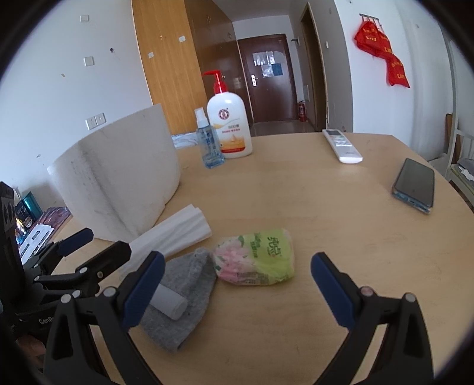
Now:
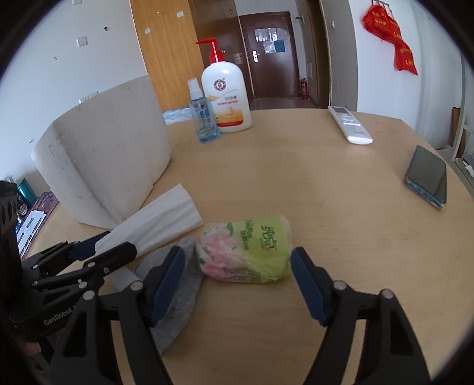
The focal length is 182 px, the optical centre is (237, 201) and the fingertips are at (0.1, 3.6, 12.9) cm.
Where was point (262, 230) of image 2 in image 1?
[268, 240]
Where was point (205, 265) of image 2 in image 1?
[221, 270]
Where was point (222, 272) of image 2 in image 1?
[236, 276]
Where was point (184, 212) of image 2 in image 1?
[195, 224]
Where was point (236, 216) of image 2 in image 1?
[243, 231]
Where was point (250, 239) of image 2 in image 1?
[258, 248]
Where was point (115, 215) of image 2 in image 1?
[132, 231]
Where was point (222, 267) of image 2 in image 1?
[235, 272]
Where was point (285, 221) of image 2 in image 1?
[287, 233]
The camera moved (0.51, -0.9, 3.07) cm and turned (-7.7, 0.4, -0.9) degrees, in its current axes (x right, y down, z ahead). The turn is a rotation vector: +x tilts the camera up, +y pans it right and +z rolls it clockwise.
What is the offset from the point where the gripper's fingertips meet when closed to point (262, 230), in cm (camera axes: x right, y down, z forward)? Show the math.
Match in image 1: (268, 240)
Lens distortion: small
Corrected for the turn = (268, 240) rotated by (7.7, -0.4, 0.9) degrees = (266, 215)
Shift in y = 215 − 230 = -15 px
Pixels from centre = 215 − 201 = 14 px
Depth = (focal length × move down − pixels from centre × move ahead) / shift = (182 × (-0.9) − 14 × 3.07) / (-15) = (-163.8 − 42.98) / (-15) = -206.78 / (-15) = 13.8 cm
Right of the camera = (x − centre x) × depth / focal length = (262 − 237) × 13.8 / 182 = 1.9 cm
Down from the camera = (y − centre y) × depth / focal length = (230 − 201) × 13.8 / 182 = 2.2 cm
From the fingertips = (right, down, depth) − fingertips = (1.9, 2.2, 13.8) − (0.1, 3.6, 12.9) = (1.8, -1.4, 0.9) cm
Between the fingers? maybe
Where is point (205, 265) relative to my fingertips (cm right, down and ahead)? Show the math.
Match in image 1: (221, 270)
Lens distortion: small
Corrected for the turn = (221, 270) rotated by (7.7, -0.4, 0.9) degrees = (220, 243)
Shift in y = 243 − 265 = -22 px
Pixels from centre = 243 − 201 = 42 px
Depth = (focal length × move down − pixels from centre × move ahead) / shift = (182 × (-0.9) − 42 × 3.07) / (-22) = (-163.8 − 128.94) / (-22) = -292.74 / (-22) = 13.3 cm
Right of the camera ≈ -2.5 cm
Down from the camera ≈ 4.9 cm
From the fingertips = (right, down, depth) − fingertips = (-2.5, 4.9, 13.3) − (0.1, 3.6, 12.9) = (-2.6, 1.3, 0.4) cm
Between the fingers? maybe
